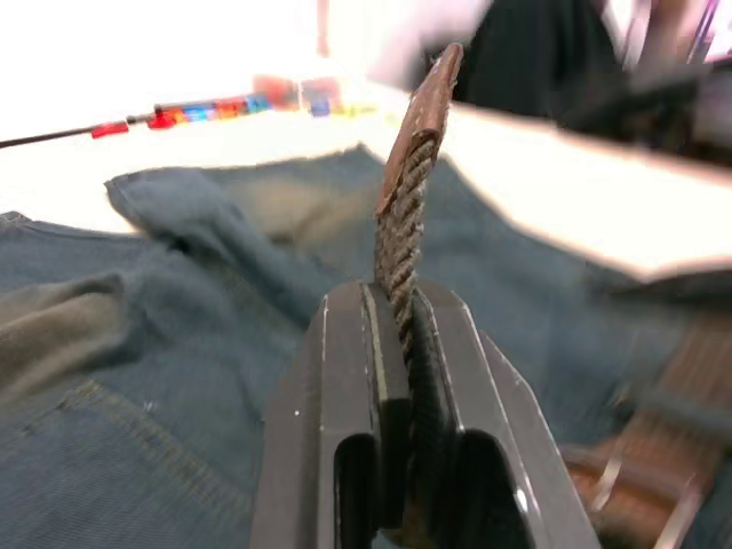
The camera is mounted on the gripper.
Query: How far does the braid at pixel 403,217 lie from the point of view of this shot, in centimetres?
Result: 8.1
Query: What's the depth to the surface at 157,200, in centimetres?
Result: 35.8
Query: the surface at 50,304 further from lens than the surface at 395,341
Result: Yes
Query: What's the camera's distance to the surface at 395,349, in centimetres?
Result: 6.8
